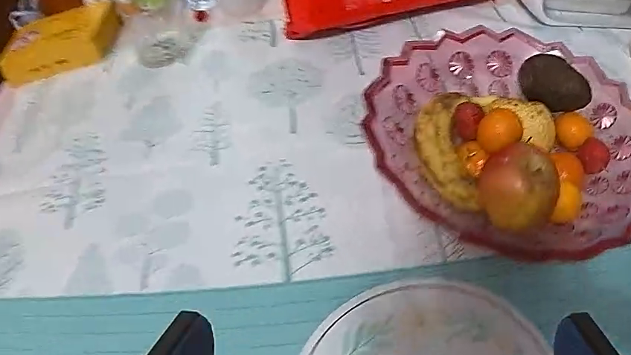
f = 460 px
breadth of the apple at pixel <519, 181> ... 6 cm
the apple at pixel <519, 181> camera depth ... 32 cm
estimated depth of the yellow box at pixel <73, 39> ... 50 cm
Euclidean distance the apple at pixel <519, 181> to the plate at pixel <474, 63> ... 19 cm
